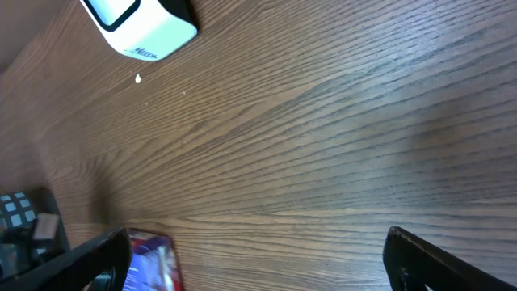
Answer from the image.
1. tcp to the white scanner along the approach axis, how far
(Unit: cm) Answer in a sentence.
Along the tool axis, the white scanner sits beyond the tool tip by 21.2 cm.
2. How far above or below the gripper's pointing line does the white scanner sit in the in-hand camera in cm? Answer in a sentence.
From the hand camera's perspective, the white scanner is offset from the gripper centerline by 7.0 cm up.
3. Relative to the hand, does the white scanner fall on the left or right? Answer in a sentence.
With respect to the fingers, the white scanner is located on the left.
